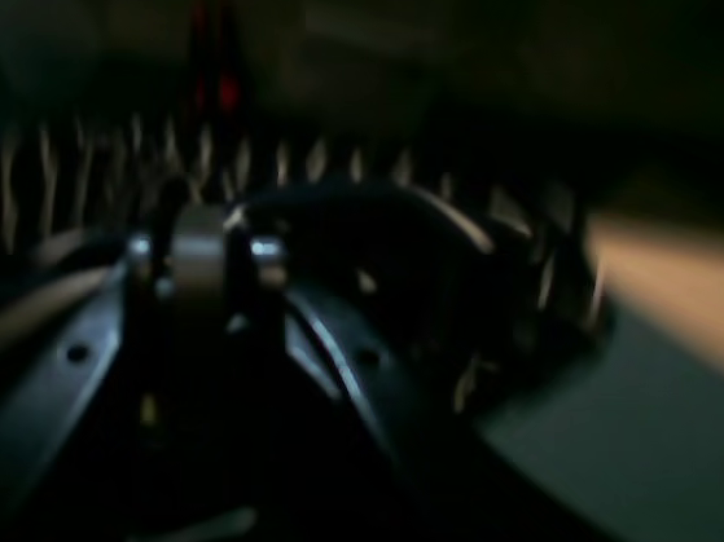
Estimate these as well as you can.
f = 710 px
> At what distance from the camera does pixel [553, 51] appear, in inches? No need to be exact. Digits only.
19
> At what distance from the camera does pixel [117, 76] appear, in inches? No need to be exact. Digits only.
21
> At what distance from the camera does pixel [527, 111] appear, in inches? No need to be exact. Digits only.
18
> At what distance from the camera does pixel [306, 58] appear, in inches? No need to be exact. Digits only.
19
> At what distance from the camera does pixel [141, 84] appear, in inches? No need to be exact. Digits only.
20
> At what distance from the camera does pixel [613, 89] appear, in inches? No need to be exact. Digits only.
18
